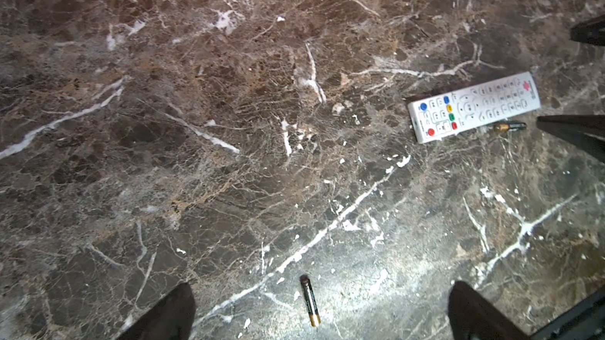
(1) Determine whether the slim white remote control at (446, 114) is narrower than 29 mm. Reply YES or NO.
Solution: NO
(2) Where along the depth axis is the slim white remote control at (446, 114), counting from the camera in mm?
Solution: 324 mm.
